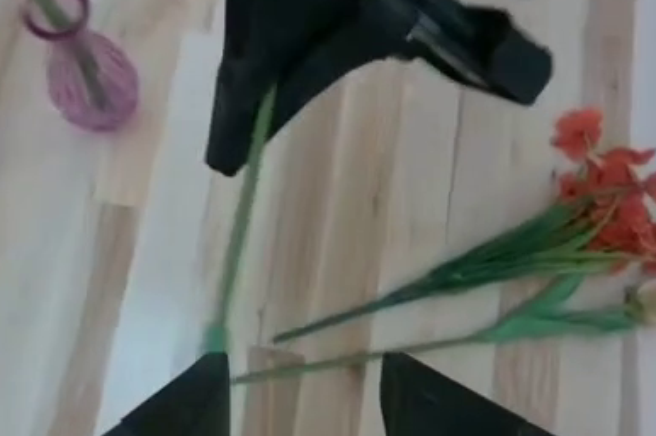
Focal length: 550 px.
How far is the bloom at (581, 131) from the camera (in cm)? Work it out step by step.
Physical size ~ 3.3 cm
Endpoints: (562, 115), (596, 144)
Size in pixels = sqrt((596 - 562)**2 + (144 - 115)**2) = 45 px
Distance from the camera = focal length * physical size / size in pixels = 550 * 3.3 / 45 = 40.3 cm
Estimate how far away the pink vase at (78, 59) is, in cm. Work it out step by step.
Physical size ~ 4.7 cm
Endpoints: (48, 79), (109, 39)
Size in pixels = sqrt((109 - 48)**2 + (79 - 39)**2) = 73 px
Distance from the camera = focal length * physical size / size in pixels = 550 * 4.7 / 73 = 35.4 cm
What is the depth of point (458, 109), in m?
0.42
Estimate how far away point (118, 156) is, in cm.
40.6
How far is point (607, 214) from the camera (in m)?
0.37
